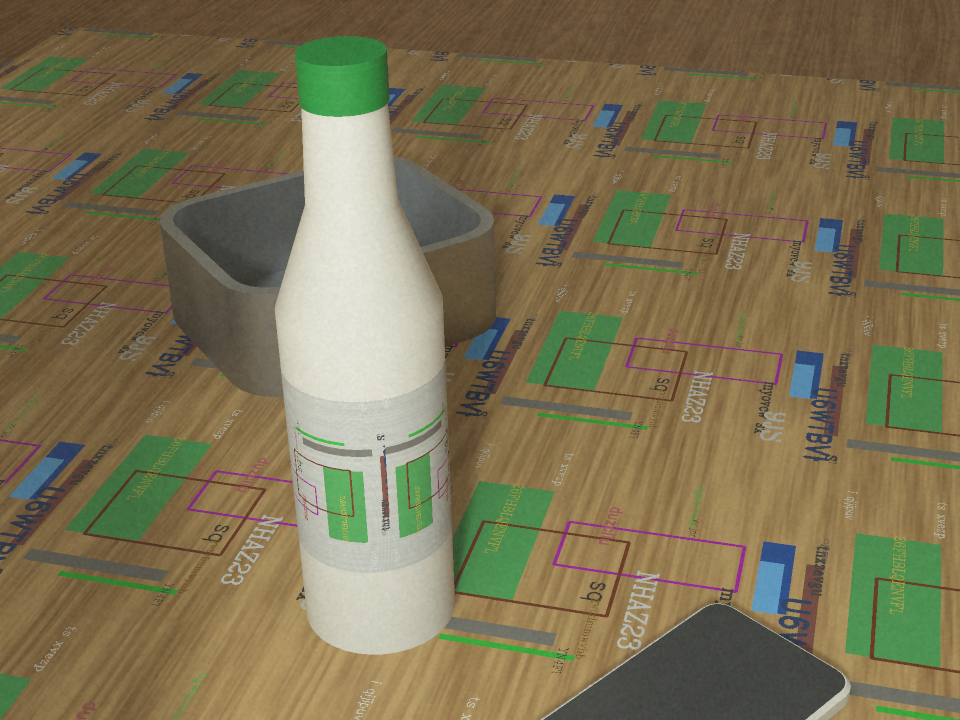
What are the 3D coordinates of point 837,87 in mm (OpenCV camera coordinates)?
(266, -203, 1100)

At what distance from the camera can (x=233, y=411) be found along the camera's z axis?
0.73 meters

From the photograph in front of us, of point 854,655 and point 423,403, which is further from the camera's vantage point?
point 854,655

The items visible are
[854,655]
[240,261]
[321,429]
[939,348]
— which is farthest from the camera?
[240,261]

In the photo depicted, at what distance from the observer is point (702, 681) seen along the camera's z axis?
54.2cm

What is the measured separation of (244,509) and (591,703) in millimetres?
198

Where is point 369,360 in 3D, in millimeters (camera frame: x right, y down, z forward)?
(-38, 0, 505)

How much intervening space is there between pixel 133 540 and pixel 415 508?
0.522 feet

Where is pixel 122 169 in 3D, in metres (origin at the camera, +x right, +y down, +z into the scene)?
(-0.241, -0.128, 0.995)

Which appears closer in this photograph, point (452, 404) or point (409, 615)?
point (409, 615)

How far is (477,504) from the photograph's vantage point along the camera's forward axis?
2.147 feet

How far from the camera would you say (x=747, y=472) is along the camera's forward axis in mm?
671

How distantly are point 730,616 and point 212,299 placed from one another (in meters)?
0.31

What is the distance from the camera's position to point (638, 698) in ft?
1.75

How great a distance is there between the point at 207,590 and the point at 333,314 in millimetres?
166

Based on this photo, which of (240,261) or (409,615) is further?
(240,261)

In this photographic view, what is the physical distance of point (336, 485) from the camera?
1.747 feet

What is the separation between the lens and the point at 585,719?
526 mm

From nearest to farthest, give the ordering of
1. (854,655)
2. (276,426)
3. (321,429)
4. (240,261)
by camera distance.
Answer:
1. (321,429)
2. (854,655)
3. (276,426)
4. (240,261)

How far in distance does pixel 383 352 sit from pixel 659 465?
21.4cm

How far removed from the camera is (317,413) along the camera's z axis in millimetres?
520

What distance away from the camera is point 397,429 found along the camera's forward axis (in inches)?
20.55

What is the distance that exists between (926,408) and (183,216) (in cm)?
39.9
